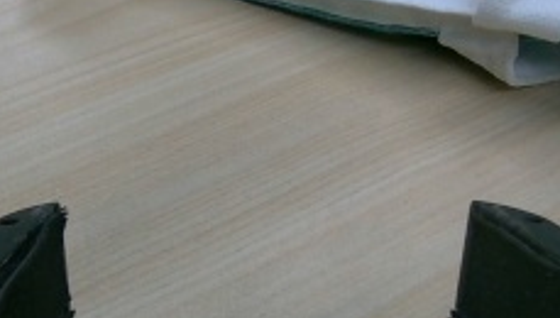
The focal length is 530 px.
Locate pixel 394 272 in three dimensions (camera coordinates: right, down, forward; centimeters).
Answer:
(3.1, 3.1, 14.5)

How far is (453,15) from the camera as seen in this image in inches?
7.68

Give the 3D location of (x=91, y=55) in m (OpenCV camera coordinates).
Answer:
(-0.066, -0.037, 0.183)

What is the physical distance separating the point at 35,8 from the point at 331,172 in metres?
0.128

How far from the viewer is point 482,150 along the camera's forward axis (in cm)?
17.4

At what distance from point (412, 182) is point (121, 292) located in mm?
91

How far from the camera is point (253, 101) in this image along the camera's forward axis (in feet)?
0.579

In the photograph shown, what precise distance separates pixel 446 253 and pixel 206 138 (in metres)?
0.078

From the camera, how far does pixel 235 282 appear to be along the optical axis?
139 millimetres

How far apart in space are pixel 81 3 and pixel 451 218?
0.152 m

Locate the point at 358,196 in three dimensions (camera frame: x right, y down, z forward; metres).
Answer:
(0.022, 0.011, 0.159)

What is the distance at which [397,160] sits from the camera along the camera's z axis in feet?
0.553

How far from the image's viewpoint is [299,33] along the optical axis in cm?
19.9

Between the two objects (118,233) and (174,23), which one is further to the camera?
(174,23)

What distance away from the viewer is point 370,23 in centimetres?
20.2

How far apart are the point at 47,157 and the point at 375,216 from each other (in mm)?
100

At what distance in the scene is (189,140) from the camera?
16.5cm

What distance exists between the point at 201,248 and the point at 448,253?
6.8 centimetres

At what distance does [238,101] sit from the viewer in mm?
176
